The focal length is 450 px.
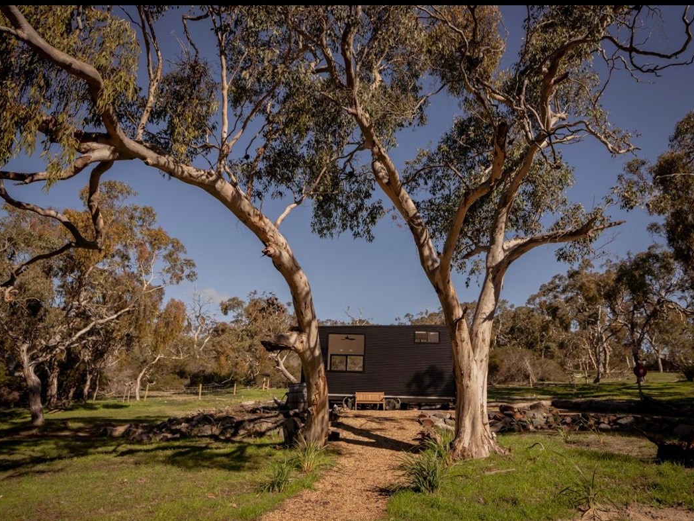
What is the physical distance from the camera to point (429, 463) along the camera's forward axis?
6778mm

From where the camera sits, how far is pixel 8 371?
20.9m

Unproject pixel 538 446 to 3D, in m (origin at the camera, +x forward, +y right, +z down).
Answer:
(8.83, 3.79, 3.66)

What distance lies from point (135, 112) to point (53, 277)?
15.0 m

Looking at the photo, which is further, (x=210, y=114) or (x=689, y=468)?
(x=210, y=114)

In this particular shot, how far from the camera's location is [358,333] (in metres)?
18.5

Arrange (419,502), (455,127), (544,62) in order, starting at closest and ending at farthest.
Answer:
(419,502) < (544,62) < (455,127)

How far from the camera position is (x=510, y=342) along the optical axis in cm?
4051

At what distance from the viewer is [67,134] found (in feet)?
19.7

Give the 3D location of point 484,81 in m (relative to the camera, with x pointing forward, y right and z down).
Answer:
(8.66, 2.66, -3.44)

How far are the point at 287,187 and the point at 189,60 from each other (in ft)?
10.9

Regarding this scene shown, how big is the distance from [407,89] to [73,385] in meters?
25.8

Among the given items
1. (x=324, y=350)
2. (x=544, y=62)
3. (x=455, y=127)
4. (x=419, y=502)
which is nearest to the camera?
(x=419, y=502)

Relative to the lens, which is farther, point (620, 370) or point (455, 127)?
point (620, 370)

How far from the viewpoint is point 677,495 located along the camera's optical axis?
5.57 meters

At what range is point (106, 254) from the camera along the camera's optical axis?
63.5ft

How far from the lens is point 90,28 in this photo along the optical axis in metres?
7.02

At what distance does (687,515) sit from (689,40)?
6251mm

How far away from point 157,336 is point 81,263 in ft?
20.2

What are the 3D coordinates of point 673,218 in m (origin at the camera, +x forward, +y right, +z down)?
(16.52, 12.19, -1.55)

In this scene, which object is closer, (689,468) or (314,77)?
(689,468)

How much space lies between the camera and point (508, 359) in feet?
119

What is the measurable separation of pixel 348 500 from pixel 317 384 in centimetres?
296
